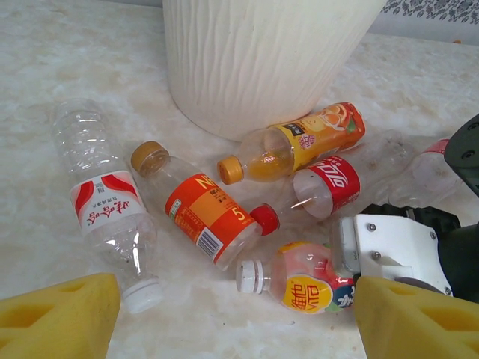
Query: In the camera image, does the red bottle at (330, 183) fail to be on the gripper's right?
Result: No
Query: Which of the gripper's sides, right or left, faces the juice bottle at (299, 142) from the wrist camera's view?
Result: Right
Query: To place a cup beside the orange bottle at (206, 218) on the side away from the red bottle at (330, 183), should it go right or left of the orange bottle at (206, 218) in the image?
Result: Left
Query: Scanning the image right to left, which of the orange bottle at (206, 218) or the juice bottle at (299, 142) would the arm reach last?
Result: The orange bottle
